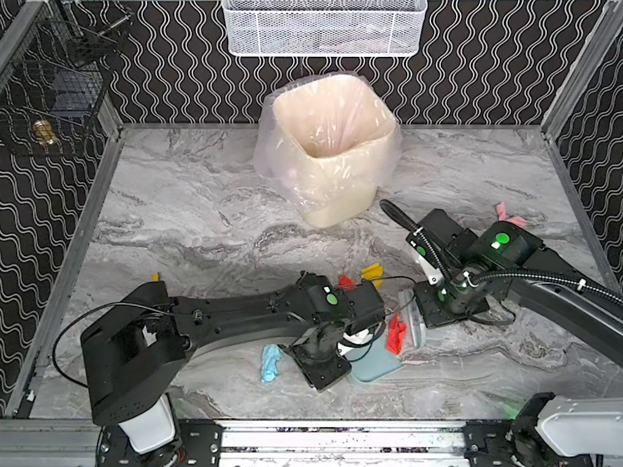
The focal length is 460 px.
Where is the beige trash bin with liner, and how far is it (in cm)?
(328, 143), 99.8 cm
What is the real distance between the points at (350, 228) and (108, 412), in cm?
67.5
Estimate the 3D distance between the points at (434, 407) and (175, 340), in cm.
56.0
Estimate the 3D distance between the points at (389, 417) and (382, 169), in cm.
45.4
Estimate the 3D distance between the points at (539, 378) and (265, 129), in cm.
69.1
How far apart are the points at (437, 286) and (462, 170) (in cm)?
53.8
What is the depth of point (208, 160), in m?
1.160
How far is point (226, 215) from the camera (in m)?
1.057
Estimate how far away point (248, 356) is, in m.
0.862
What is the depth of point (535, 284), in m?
0.499
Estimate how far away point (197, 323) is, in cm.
47.1
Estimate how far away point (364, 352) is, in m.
0.719
